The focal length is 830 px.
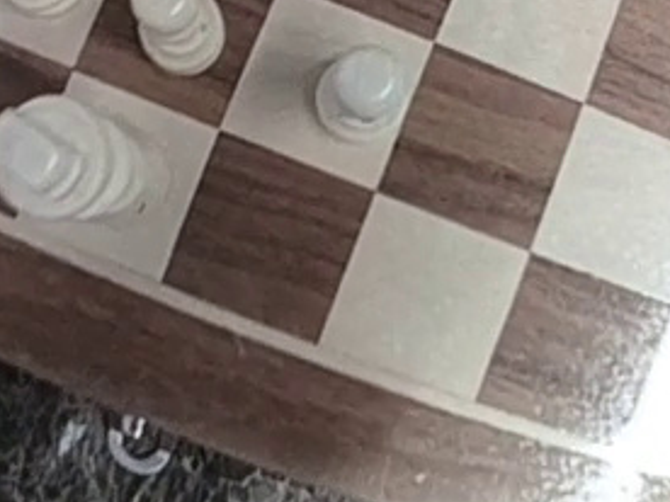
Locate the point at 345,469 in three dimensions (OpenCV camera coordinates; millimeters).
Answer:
(1, 41, 152)

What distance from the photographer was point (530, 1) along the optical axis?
149mm

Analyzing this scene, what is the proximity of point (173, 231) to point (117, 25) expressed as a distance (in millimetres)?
40

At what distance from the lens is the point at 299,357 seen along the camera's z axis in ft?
0.497

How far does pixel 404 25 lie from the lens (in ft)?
0.489

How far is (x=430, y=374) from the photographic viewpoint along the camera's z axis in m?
0.152

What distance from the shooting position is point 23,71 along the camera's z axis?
0.489 feet

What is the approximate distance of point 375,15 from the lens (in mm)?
149

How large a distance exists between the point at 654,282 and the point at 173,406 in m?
0.093

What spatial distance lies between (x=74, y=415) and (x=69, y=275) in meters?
0.042

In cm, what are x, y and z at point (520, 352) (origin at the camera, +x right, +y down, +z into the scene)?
(3.4, 1.9, 15.2)

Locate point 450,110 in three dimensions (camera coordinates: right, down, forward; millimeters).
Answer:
(21, -26, 150)

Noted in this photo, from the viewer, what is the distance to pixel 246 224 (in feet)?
0.493

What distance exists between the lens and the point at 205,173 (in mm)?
150

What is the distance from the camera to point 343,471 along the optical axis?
15.2 cm

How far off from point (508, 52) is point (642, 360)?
6.4 centimetres

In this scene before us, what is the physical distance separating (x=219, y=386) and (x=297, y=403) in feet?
0.048

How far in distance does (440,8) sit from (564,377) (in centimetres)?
7.3
